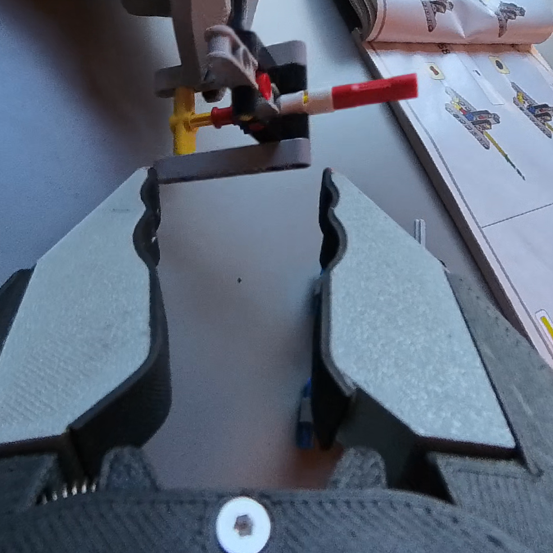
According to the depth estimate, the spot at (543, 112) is 0.327 m from the camera.
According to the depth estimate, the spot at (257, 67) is 0.121 m from the camera.
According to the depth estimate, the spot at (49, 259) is 0.092 m from the camera.
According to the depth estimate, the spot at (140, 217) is 0.105 m from the camera.
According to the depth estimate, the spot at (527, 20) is 0.327 m from the camera.
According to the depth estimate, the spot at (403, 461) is 0.070 m from the camera.
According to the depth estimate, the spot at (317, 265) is 0.200 m from the camera.
